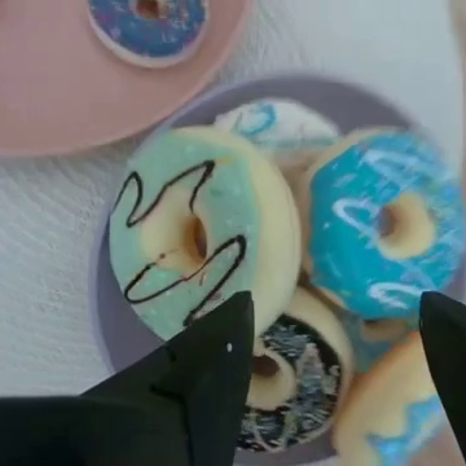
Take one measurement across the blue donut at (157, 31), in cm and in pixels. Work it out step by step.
Physical size ≈ 4.1 cm
Edges: (99, 30), (202, 30)
Size in the image = 202 - 99 = 103 px
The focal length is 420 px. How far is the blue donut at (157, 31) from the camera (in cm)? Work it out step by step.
Depth = focal length × physical size / size in the image = 420 × 4.1 / 103 = 16.7 cm
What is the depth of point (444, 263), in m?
0.184
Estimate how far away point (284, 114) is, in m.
0.184
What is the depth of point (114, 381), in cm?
6.3
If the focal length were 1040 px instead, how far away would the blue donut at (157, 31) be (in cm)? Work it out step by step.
Depth = focal length × physical size / size in the image = 1040 × 4.1 / 103 = 41.4 cm
